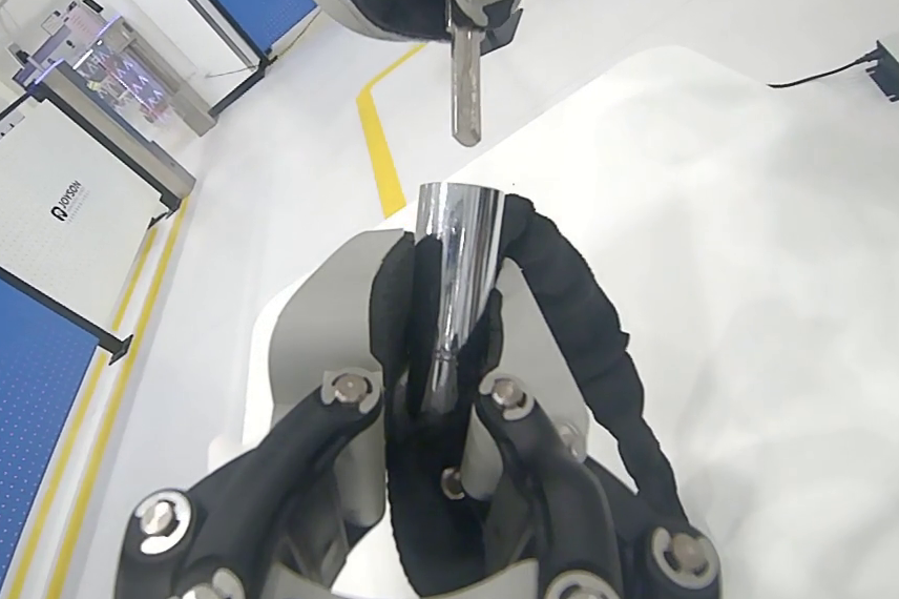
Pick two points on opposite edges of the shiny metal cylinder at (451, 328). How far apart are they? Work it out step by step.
Physical size ≈ 4.8 cm
Edges: (445, 413), (462, 184)
Size in pixels = √((462 - 445)² + (413 - 184)²) = 230 px
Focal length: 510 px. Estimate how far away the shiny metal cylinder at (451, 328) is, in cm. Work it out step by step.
Distance from the camera = focal length · physical size / size in pixels = 510 · 4.8 / 230 = 10.6 cm
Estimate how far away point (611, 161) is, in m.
0.469
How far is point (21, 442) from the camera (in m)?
1.988
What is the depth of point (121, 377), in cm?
245.5
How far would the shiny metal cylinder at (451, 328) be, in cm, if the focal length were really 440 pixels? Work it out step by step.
Distance from the camera = focal length · physical size / size in pixels = 440 · 4.8 / 230 = 9.2 cm
